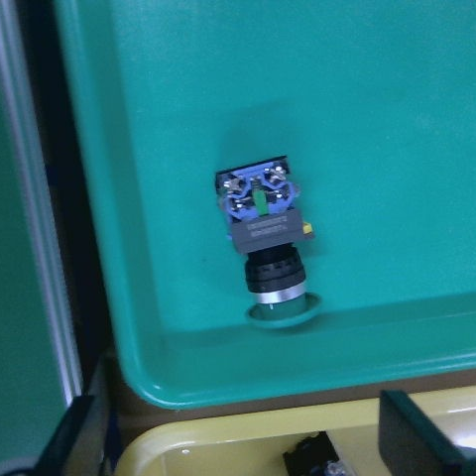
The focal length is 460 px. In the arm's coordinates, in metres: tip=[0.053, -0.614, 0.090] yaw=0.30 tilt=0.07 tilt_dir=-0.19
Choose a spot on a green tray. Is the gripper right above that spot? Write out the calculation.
Green tray: pixel (386, 99)
Going straight down, the gripper lands at: (213, 320)
Error right in the picture: about 0.089 m
Error up in the picture: about 0.114 m
Picture right, in the arm's axes = (cos(yaw), sin(yaw)) = (cos(0.30), sin(0.30)) = (0.955, 0.296)
Picture up, in the arm's axes = (-sin(yaw), cos(yaw)) = (-0.296, 0.955)
Move = error right * picture right + error up * picture up = 0.089 * (0.955, 0.296) + 0.114 * (-0.296, 0.955) = (0.051, 0.135) m
Target = tip + move = (0.053, -0.614) + (0.051, 0.135) = (0.104, -0.479) m
Length of the move = sqrt(0.051^2 + 0.135^2) = 0.144 m
Lined up (within 0.02 m)? 0.144 >= 0.02, so no
